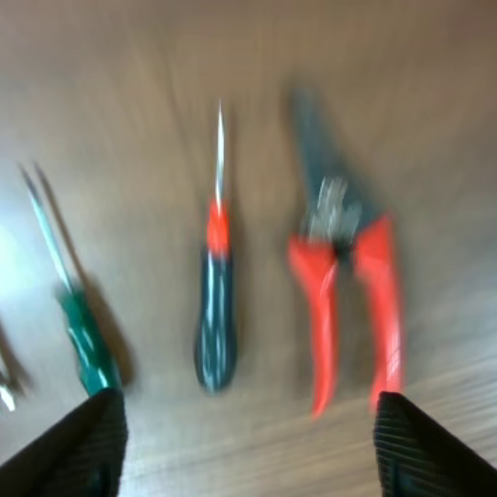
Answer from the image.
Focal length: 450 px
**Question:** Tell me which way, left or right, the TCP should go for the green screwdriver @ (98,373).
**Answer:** The green screwdriver @ (98,373)? left.

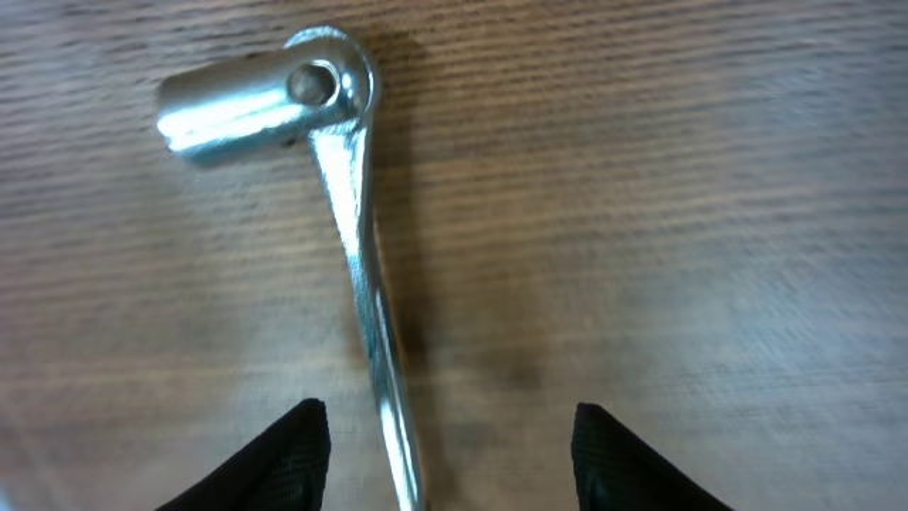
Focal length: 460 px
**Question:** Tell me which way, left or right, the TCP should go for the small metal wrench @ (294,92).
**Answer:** The small metal wrench @ (294,92)? left.

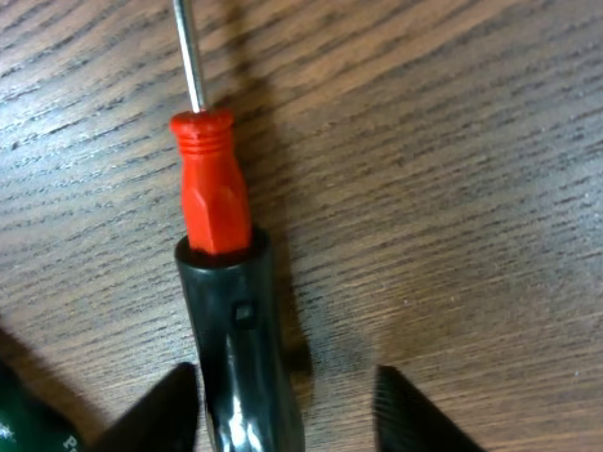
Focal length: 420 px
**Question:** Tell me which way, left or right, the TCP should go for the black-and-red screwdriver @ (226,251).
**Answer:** The black-and-red screwdriver @ (226,251)? left.

